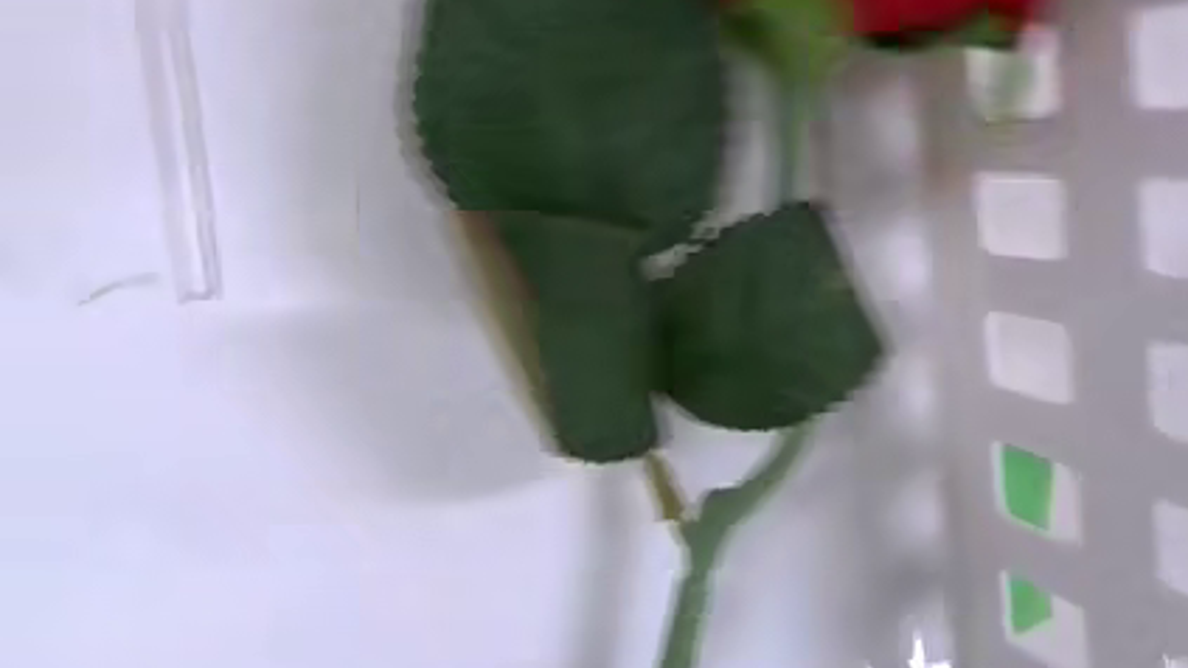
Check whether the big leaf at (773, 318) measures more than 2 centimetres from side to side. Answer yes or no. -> yes
